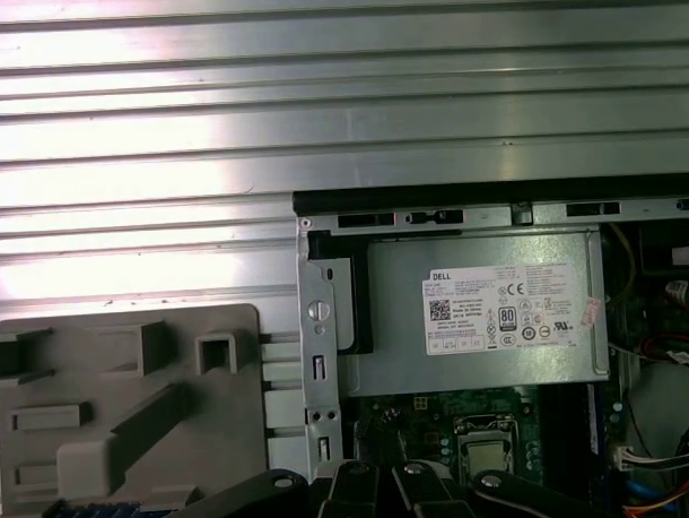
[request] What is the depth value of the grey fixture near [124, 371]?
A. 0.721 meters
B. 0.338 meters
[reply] B
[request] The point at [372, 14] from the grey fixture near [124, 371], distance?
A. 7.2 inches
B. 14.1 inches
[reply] B
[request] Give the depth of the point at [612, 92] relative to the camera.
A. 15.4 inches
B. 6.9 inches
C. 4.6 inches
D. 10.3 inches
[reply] A
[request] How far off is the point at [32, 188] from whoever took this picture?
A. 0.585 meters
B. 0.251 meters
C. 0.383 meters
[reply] C
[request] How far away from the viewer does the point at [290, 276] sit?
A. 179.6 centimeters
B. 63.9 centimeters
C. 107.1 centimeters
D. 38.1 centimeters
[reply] D
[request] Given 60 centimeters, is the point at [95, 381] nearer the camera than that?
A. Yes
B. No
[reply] A
